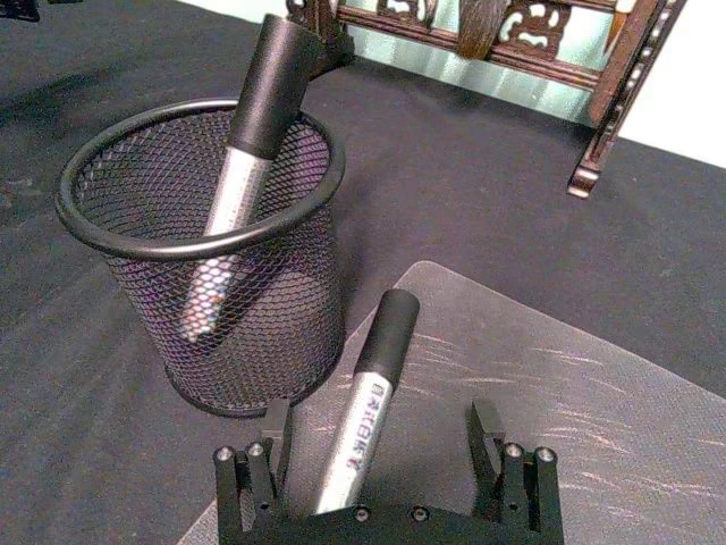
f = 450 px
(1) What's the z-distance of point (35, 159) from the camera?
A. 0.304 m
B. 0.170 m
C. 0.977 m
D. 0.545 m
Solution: A
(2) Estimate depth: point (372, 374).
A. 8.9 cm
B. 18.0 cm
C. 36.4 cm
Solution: B
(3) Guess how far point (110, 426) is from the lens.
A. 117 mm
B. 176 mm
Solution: B
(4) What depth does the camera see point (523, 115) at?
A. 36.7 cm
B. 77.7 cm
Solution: A
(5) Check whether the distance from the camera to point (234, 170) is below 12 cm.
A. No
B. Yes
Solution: A
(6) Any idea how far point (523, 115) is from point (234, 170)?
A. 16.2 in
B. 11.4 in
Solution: B
